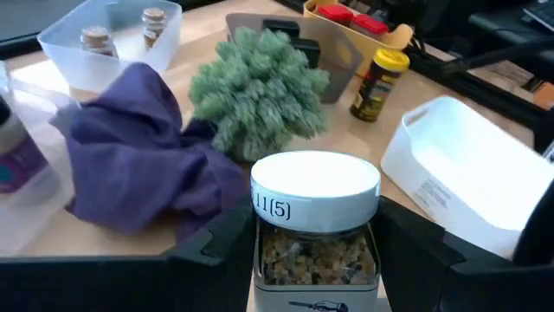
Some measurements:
Dragging the purple cloth @ (x=151, y=169) to the right in the image: away from the centre or toward the centre?
A. toward the centre B. away from the centre
A
Sweeping upward from the bottom border of the picture, would the white-capped jar @ (x=314, y=185) be reached after the yellow-capped jar @ (x=391, y=61)?
A. yes B. no
B
If a grasp were aimed at the exact centre of this view, on which side of the white bin @ (x=472, y=176) would the gripper close, right or left?
A. right B. left
B
